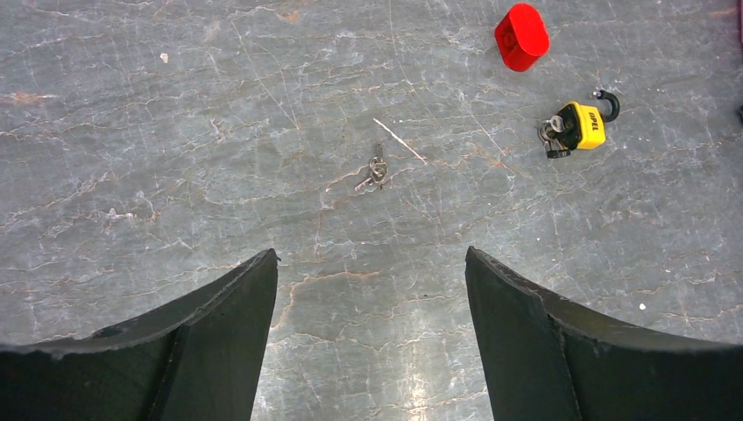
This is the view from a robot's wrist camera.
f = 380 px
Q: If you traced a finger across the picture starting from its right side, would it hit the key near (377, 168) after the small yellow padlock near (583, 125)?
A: yes
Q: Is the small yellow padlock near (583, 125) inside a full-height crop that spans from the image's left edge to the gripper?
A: no
